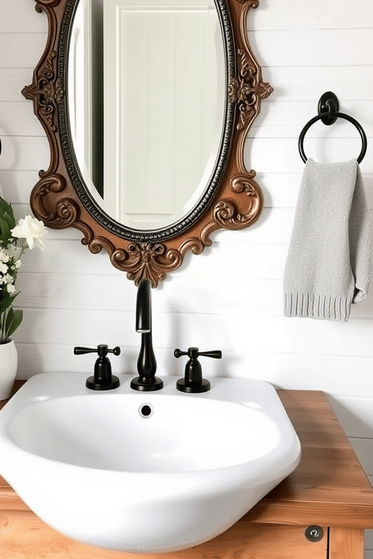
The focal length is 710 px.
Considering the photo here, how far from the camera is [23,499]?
3.66ft

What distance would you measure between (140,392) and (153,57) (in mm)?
720

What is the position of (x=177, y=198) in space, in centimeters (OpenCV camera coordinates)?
(-2, -18, 157)

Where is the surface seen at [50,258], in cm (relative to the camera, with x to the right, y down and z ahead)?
(-31, -5, 163)

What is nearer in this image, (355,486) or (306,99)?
(355,486)

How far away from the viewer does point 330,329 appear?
1.62 meters

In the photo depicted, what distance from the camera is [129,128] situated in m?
1.55

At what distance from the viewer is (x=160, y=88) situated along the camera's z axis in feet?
5.04

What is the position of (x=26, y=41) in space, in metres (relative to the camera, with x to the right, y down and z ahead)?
(-0.36, -0.54, 1.56)

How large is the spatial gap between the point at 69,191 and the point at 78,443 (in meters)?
0.55

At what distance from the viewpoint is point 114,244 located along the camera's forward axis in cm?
160

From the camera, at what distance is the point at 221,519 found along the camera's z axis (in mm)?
1092

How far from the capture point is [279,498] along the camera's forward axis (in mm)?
1185

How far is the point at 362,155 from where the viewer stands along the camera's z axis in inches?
59.3

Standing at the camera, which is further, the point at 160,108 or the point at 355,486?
the point at 160,108

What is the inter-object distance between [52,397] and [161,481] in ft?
1.49

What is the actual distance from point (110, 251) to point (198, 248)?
0.65 feet

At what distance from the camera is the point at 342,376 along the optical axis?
5.36ft

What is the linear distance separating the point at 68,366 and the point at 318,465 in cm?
64

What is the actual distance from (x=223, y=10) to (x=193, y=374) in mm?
779
